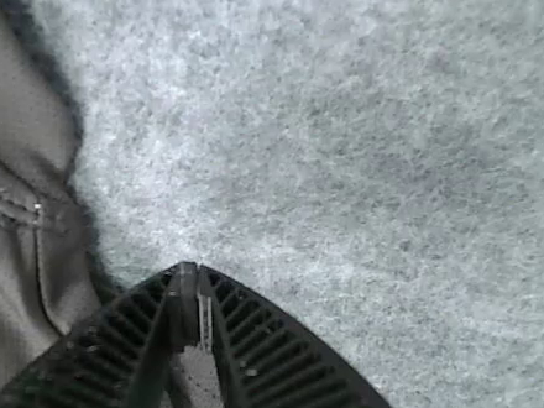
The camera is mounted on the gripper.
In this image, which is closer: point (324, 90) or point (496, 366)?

point (324, 90)

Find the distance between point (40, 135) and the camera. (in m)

0.118 m

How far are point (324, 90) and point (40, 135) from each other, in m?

0.062 m

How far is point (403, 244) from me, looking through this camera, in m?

0.139 m

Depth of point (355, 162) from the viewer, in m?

0.128 m

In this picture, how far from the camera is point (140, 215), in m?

0.130 m

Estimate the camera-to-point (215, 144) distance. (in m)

0.124 m

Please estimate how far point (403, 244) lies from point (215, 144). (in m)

0.051 m

